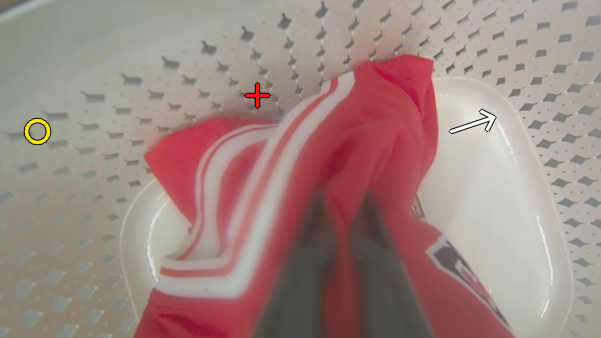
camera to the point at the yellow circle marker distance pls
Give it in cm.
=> 13.8 cm
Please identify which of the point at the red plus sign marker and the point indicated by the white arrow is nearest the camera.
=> the point at the red plus sign marker
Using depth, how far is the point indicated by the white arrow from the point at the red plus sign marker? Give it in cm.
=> 15.7 cm
